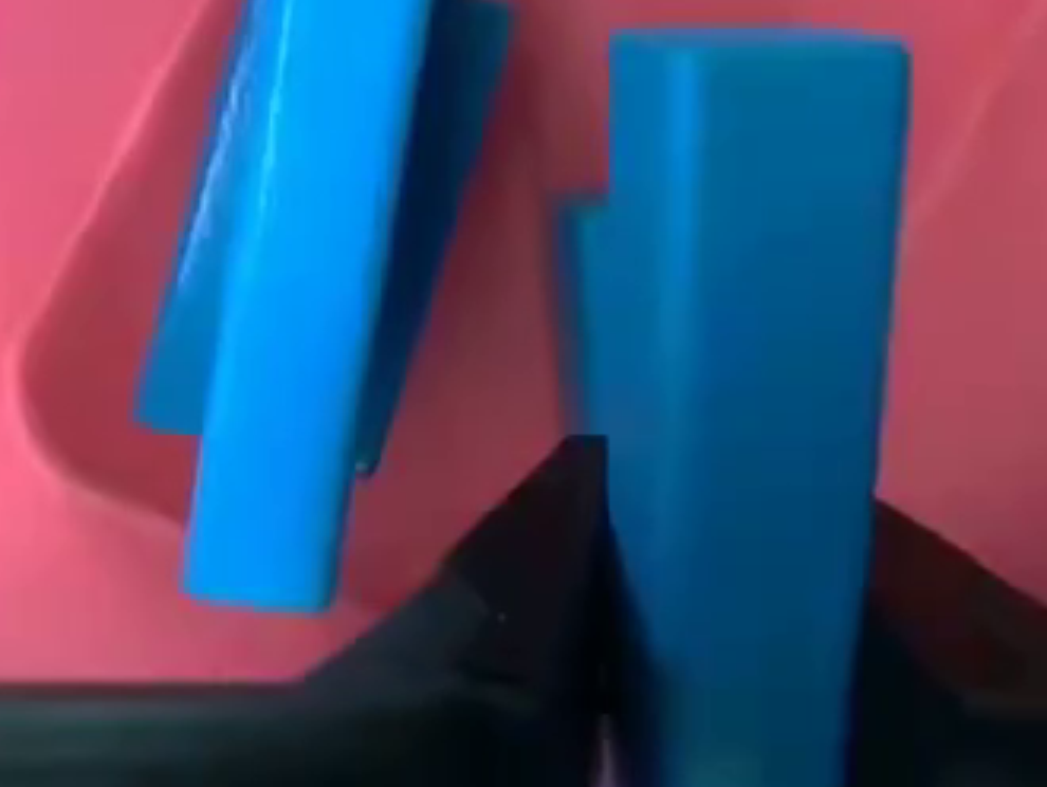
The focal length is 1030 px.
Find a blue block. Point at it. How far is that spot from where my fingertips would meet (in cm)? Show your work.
Where the fingertips would meet: pixel (662, 485), depth ≈ 11.0 cm
Blue block: pixel (344, 20), depth ≈ 9.0 cm
Forward = object depth − fingertip depth = 9.0 − 11.0 = -2.0 cm
Right of the fingertips ≈ -3.0 cm
Down from the fingertips ≈ -4.4 cm
Total distance = √(forward² + right² + down²) = √((-2.0)² + (-3.0)² + (-4.4)²) = 5.7 cm
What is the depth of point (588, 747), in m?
0.081
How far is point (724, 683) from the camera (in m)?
0.068
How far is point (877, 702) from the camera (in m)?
0.064
